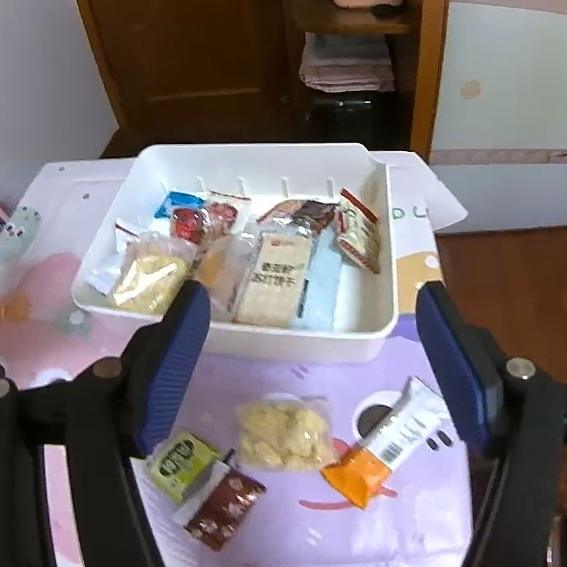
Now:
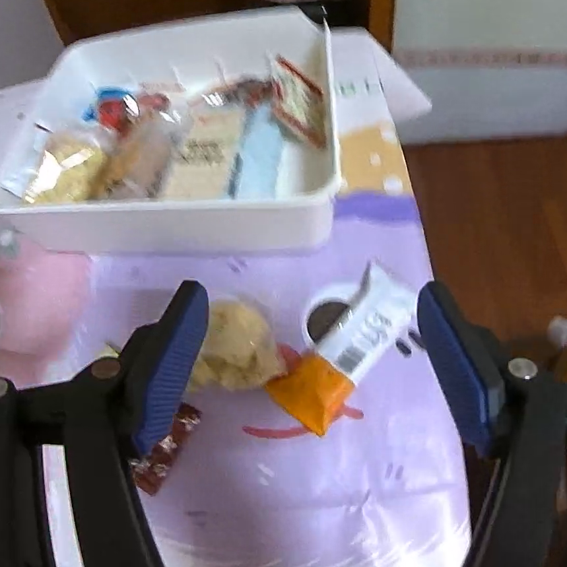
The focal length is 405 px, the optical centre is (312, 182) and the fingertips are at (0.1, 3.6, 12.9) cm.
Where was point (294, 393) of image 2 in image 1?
[344, 476]
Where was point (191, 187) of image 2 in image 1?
[265, 306]
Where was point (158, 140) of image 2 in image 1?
[235, 260]
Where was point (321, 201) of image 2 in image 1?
[381, 337]
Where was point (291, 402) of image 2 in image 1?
[341, 483]
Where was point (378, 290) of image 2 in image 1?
[416, 401]
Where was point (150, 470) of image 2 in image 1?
[217, 531]
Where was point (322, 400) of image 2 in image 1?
[366, 482]
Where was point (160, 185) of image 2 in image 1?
[236, 300]
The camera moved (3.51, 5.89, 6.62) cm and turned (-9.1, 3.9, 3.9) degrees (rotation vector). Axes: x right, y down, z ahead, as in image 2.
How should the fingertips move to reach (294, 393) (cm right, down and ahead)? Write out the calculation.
In image 1: (344, 476)
Lens distortion: too large to triangulate
Depth by eye ~ 24.5 cm
Right of the camera ~ -1.2 cm
Down from the camera ~ 14.2 cm
Offset = (right, down, depth) - fingertips = (-1.2, 14.2, 24.5) - (0.1, 3.6, 12.9) = (-1.3, 10.6, 11.6) cm
If I closed now, would that point be between the fingertips? no
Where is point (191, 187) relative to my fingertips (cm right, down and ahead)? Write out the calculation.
In image 1: (265, 306)
Lens distortion: too large to triangulate
Depth by eye ~ 32.8 cm
Right of the camera ~ -10.1 cm
Down from the camera ~ 0.5 cm
Offset = (right, down, depth) - fingertips = (-10.1, 0.5, 32.8) - (0.1, 3.6, 12.9) = (-10.2, -3.1, 19.9) cm
If I closed now, would that point be between the fingertips? no
